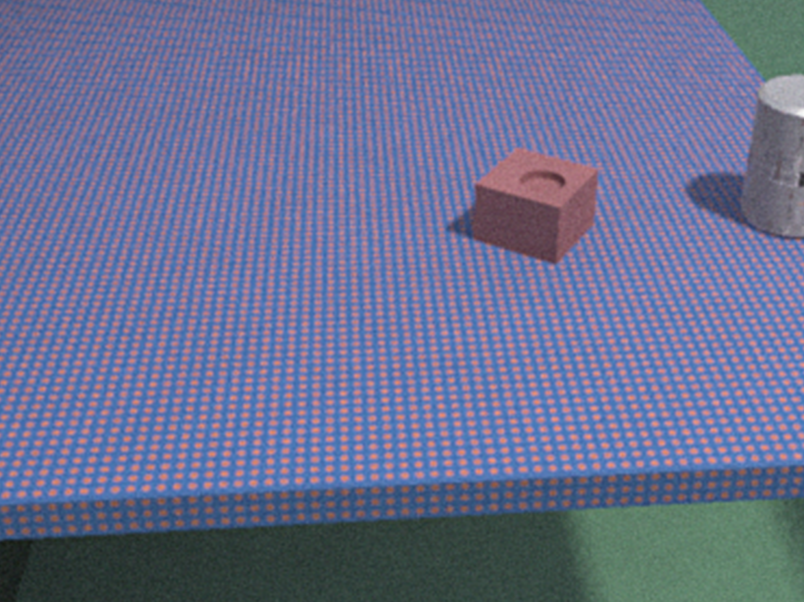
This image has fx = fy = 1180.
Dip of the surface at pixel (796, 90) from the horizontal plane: 0 degrees
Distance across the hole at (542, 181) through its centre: 0.035 metres
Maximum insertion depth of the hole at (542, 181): 0.007 metres
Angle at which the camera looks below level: 34 degrees
